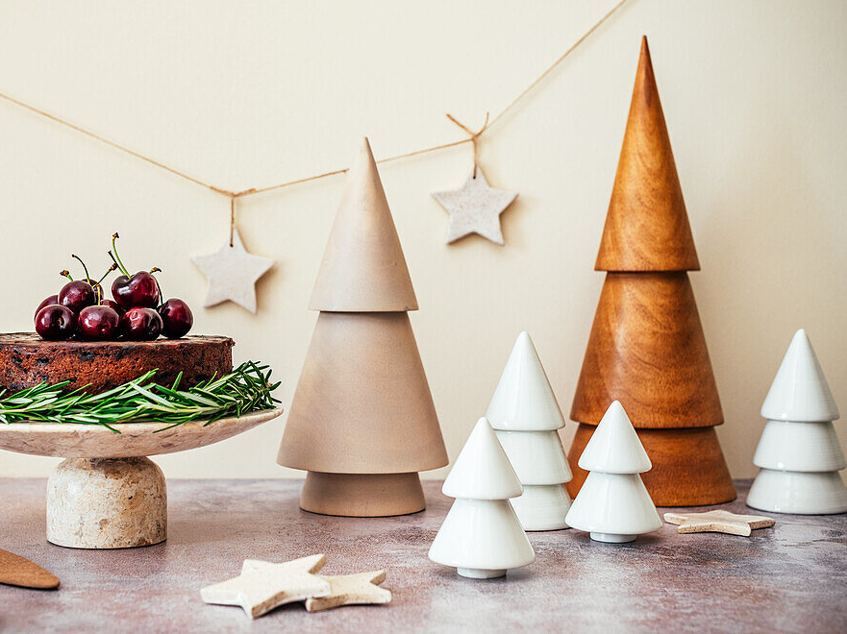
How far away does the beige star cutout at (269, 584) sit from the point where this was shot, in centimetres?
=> About 76.8 centimetres.
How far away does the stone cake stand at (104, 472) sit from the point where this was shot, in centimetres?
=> About 86.6 centimetres.
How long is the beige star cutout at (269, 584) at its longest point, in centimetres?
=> About 6.9 centimetres.
